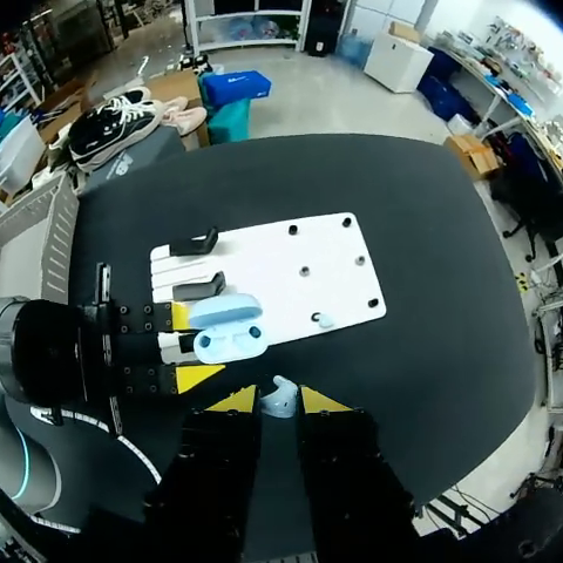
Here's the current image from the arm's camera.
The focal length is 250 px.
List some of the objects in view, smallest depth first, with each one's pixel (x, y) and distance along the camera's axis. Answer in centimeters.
1. white plastic board: [312, 276]; 31.6 cm
2. black sneaker: [100, 134]; 41.6 cm
3. pink shoe: [185, 122]; 64.2 cm
4. pink shoe: [180, 103]; 67.1 cm

